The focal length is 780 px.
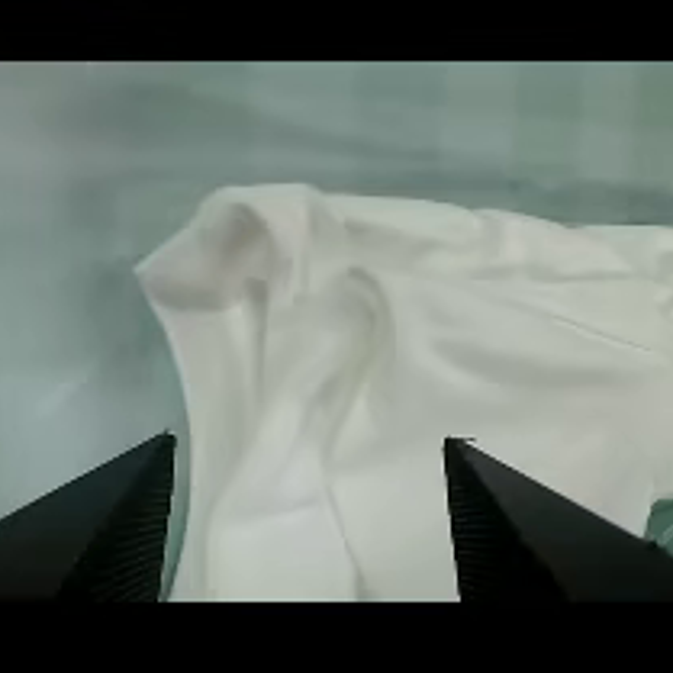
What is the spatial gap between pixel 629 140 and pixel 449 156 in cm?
10.4

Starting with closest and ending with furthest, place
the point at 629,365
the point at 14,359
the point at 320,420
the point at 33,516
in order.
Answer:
the point at 33,516 < the point at 14,359 < the point at 320,420 < the point at 629,365

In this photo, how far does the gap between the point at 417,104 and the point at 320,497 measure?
13.3cm

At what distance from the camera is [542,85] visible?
28.8cm

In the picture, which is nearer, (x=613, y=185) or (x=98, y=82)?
(x=98, y=82)

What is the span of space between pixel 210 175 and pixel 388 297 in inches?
2.98

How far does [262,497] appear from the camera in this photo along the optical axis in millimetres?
242

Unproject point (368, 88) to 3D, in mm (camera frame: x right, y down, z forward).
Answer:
(10, -77, 241)

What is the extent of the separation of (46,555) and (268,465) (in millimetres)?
166

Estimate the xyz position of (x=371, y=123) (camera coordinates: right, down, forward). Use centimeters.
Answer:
(1.1, -6.7, 24.4)

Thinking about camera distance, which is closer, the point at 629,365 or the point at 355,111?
the point at 355,111

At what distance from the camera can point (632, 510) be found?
1.228 ft

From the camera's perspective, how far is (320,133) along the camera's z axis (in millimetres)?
233

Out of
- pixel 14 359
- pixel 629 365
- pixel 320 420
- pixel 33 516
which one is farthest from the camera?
pixel 629 365

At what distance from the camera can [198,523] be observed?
0.753ft

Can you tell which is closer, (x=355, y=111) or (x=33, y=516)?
(x=33, y=516)

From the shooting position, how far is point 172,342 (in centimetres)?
21.4

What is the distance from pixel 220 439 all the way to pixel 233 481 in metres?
0.015

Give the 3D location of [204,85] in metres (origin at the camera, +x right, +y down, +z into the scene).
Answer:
(-0.035, -0.067, 0.207)

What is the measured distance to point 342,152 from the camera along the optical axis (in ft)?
0.783

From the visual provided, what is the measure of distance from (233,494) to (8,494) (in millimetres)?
67

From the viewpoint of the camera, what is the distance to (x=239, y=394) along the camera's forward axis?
0.761ft

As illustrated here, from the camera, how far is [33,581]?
0.072 meters
